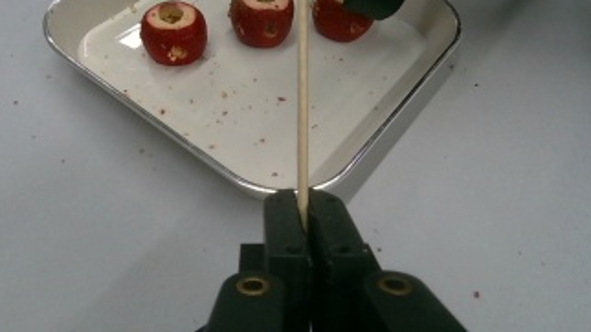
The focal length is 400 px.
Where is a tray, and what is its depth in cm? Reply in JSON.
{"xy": [217, 103], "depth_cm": 17.3}
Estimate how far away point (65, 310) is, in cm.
12.8
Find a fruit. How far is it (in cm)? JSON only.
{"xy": [175, 30], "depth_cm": 16.8}
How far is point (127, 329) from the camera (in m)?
0.13
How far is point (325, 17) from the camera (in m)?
0.19
